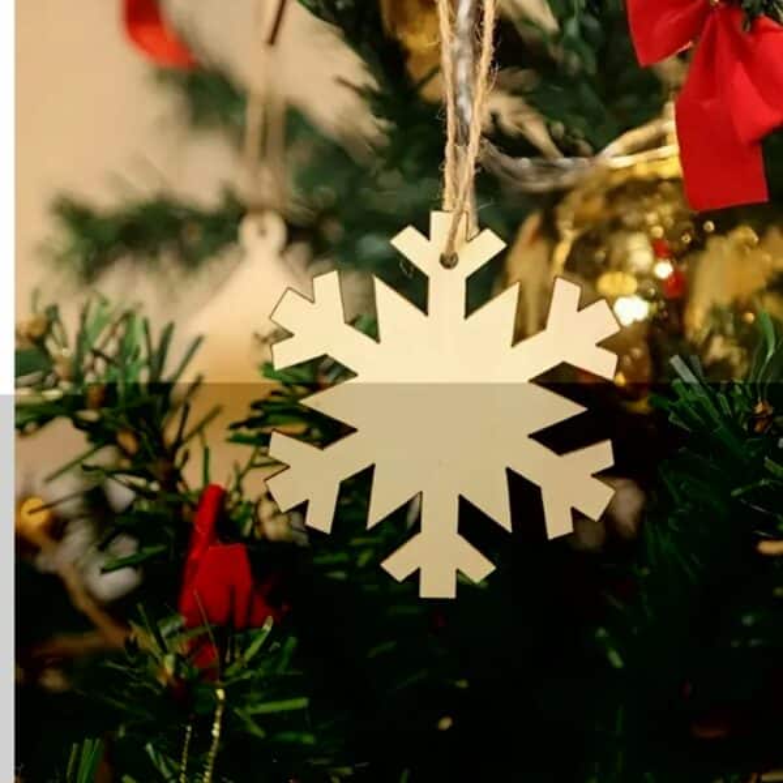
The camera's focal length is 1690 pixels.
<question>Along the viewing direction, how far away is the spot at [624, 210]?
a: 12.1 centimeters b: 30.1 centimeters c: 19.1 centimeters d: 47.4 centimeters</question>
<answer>d: 47.4 centimeters</answer>
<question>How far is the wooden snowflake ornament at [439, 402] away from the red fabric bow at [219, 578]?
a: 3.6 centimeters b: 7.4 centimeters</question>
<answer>b: 7.4 centimeters</answer>
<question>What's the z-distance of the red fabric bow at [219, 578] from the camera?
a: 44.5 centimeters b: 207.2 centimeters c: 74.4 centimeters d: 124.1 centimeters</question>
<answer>a: 44.5 centimeters</answer>
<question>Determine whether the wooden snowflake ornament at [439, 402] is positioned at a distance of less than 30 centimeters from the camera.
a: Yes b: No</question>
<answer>b: No</answer>
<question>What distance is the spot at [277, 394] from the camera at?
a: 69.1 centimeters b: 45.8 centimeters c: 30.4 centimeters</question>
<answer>b: 45.8 centimeters</answer>
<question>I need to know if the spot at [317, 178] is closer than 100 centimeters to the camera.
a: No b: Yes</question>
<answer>b: Yes</answer>
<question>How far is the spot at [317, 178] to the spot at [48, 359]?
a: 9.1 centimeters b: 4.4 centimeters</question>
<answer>a: 9.1 centimeters</answer>
